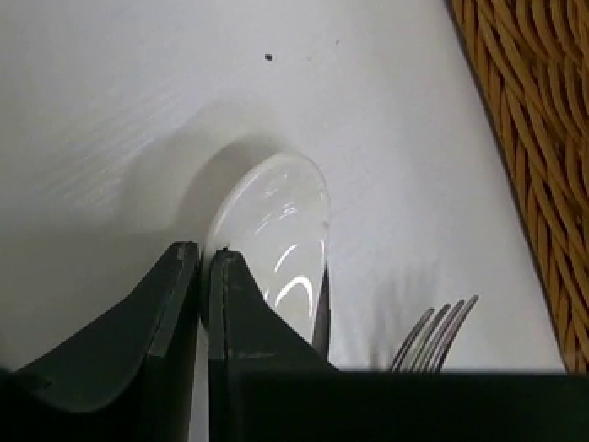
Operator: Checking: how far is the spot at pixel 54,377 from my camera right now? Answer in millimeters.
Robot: 75 millimeters.
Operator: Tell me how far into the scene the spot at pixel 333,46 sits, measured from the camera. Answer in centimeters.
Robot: 17.9 centimeters.
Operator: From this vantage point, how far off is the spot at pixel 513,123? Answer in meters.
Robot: 0.215 meters.
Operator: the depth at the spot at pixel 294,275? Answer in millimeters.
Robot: 172 millimeters.
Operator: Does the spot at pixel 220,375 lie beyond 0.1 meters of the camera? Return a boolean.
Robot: False
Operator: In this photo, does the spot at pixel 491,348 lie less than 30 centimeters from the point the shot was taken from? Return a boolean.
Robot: True
